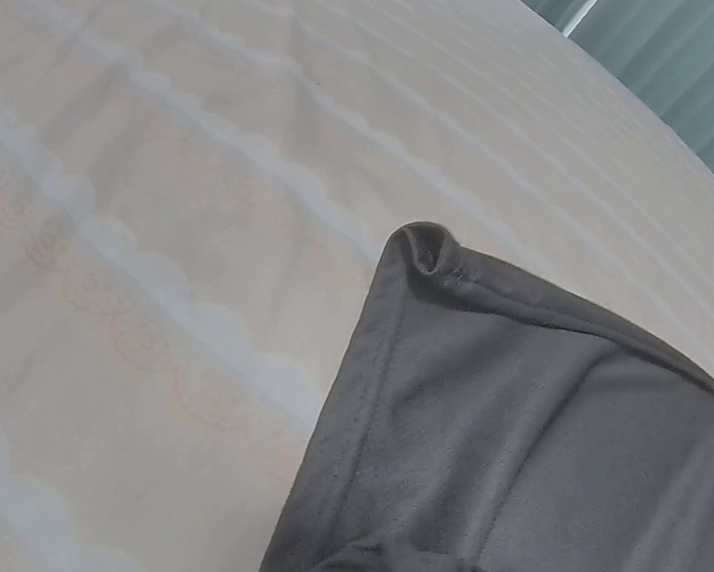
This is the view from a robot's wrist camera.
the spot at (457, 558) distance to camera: 3.9 inches
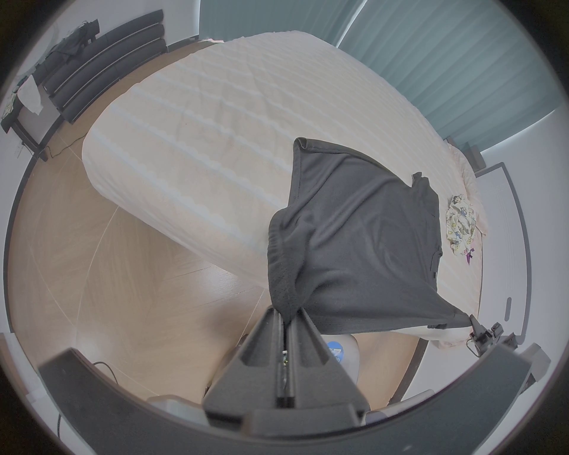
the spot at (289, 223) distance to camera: 10.0 inches
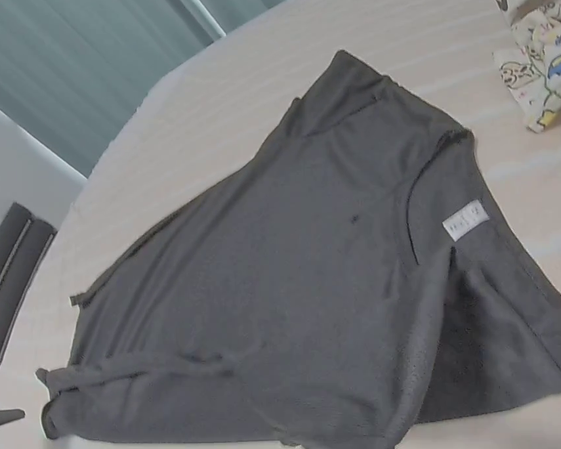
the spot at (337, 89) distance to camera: 15.7 inches
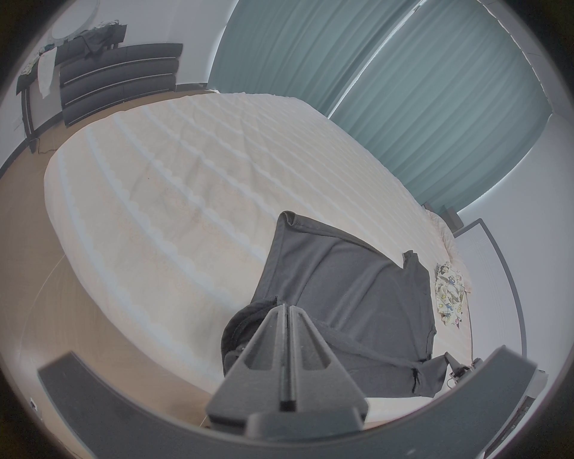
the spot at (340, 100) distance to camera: 44.2 inches
